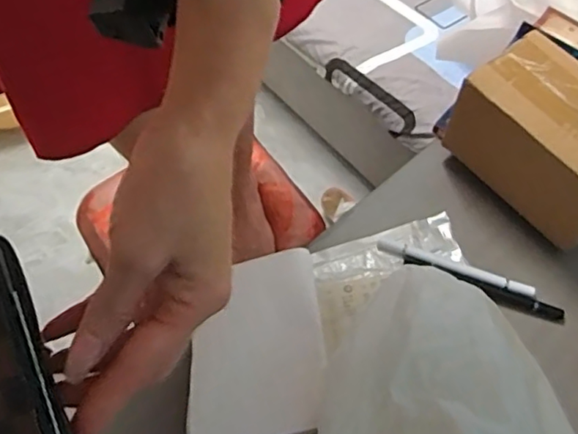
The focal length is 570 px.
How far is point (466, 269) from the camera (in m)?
0.49
